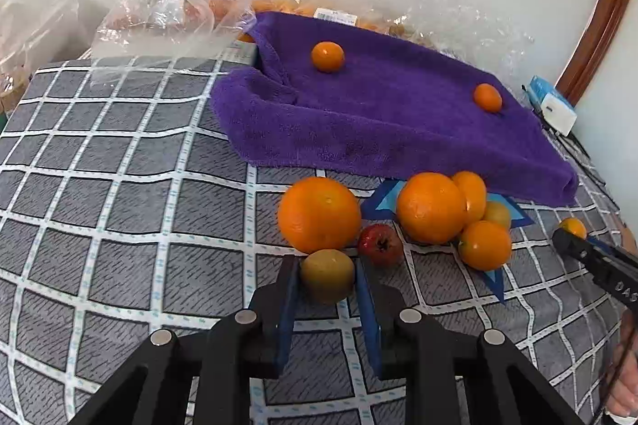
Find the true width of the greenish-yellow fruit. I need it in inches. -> 0.9
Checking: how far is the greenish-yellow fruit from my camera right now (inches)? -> 4.4
